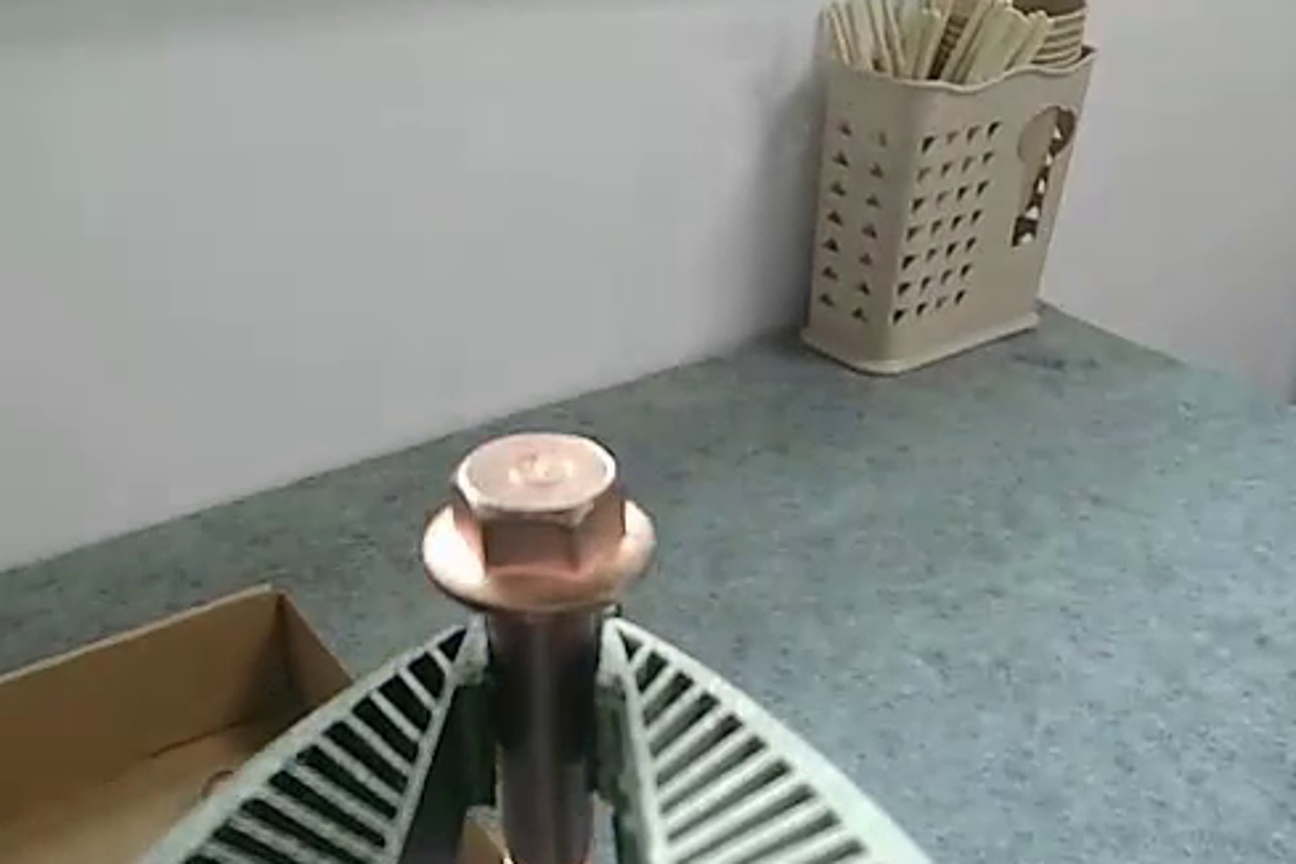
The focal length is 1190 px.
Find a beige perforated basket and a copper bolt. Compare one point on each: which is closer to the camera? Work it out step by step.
Beige perforated basket: pixel (942, 173), depth ≈ 63.8 cm
Copper bolt: pixel (536, 544), depth ≈ 12.0 cm
Depths: 12.0 < 63.8
Closer to the camera: copper bolt
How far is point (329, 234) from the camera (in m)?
0.527
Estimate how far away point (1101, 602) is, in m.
0.509
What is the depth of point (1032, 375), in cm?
69.6
